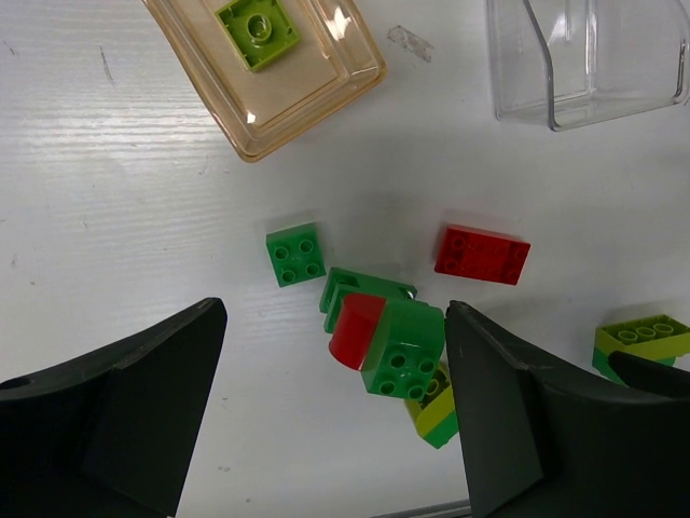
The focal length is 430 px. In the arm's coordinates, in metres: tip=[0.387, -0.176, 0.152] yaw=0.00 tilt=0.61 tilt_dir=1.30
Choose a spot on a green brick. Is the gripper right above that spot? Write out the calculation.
Green brick: at (293, 247)
Where the gripper would land: (301, 232)
Error right in the image ≈ -0.005 m
Error up in the image ≈ -0.010 m
Image right, in the arm's axes = (cos(yaw), sin(yaw)) = (cos(0.00), sin(0.00)) = (1.000, 0.000)
Image up, in the arm's axes = (-sin(yaw), cos(yaw)) = (0.000, 1.000)
Move = error right × image right + error up × image up = -0.005 × (1.000, 0.000) + (-0.010) × (0.000, 1.000) = (-0.005, -0.010) m
Target = tip + move = (0.387, -0.176) + (-0.005, -0.010) = (0.382, -0.186) m
Length of the move = √((-0.005)² + (-0.010)²) = 0.011 m
Lined up (within 0.02 m)? 0.011 < 0.02, so yes
